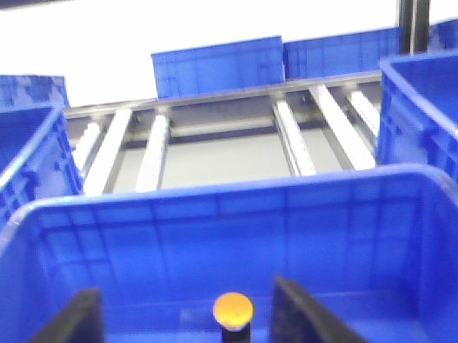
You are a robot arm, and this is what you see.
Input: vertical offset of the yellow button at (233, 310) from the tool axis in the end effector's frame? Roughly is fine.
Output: Go 17 centimetres down.
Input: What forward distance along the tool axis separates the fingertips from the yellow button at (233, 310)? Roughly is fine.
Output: 24 centimetres from the fingertips.
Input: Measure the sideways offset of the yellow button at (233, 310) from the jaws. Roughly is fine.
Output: Approximately 5 centimetres to the right.
